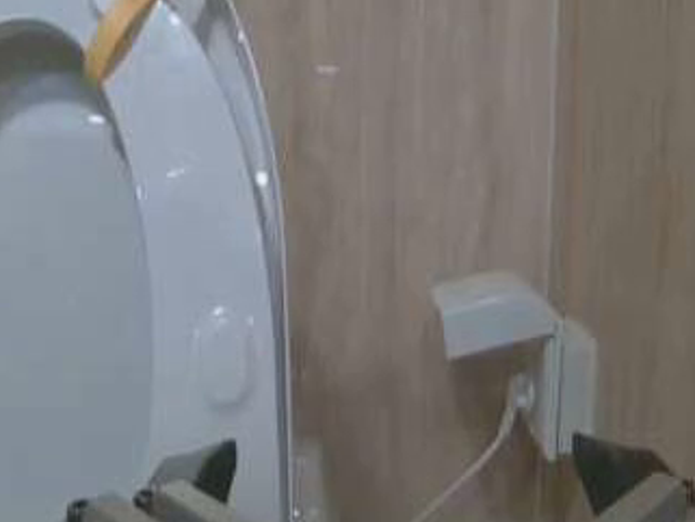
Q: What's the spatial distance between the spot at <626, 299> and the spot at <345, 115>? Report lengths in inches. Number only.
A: 12.8
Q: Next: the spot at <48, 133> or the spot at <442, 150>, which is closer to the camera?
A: spot at <48, 133>
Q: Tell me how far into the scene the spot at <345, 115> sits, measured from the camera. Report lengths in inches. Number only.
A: 30.0
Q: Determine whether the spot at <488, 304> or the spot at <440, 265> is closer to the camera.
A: spot at <488, 304>
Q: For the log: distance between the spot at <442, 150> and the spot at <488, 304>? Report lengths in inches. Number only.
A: 6.8
